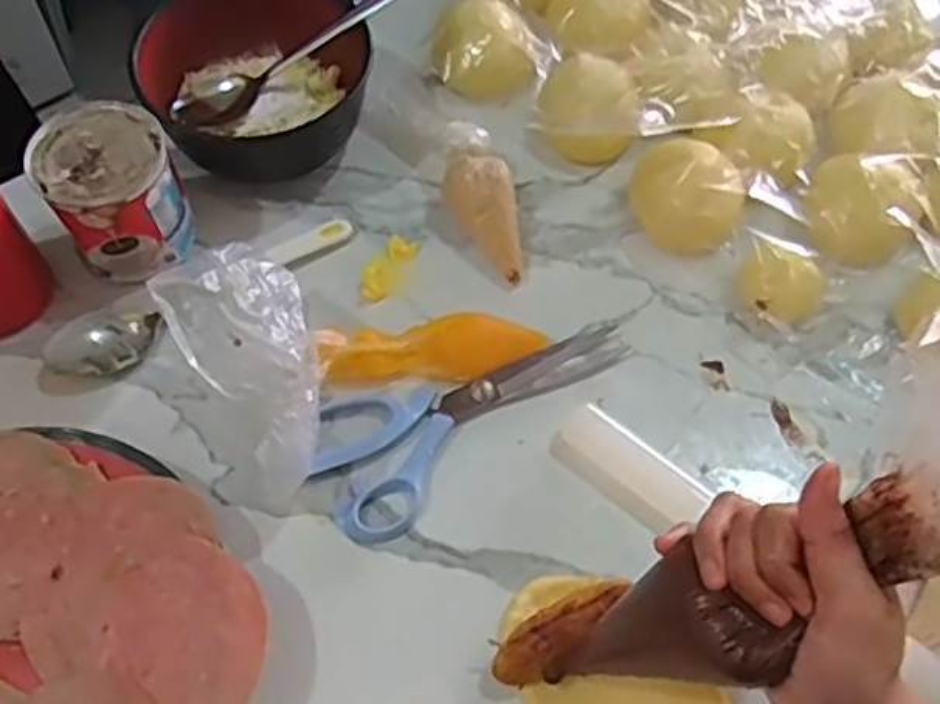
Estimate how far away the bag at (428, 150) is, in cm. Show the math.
Edges: (366, 88), (524, 256)
True span across the line of sight ≈ 14.7 cm
Span in the image = √((524 - 366)² + (256 - 88)²) = 231 px
Focal length ≈ 910 px
Distance = focal length · true span / span in the image = 910 · 14.7 / 231 = 57.9 cm
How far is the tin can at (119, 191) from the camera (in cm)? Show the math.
Edges: (60, 114), (153, 275)
True span across the line of sight ≈ 10.9 cm
Span in the image = √((153 - 60)² + (275 - 114)²) = 186 px
Distance = focal length · true span / span in the image = 910 · 10.9 / 186 = 53.3 cm
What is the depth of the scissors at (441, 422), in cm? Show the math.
Edges: (320, 451), (615, 363)
True span across the line of sight ≈ 17.4 cm
Span in the image = √((615 - 320)² + (451 - 363)²) = 308 px
Distance = focal length · true span / span in the image = 910 · 17.4 / 308 = 51.4 cm
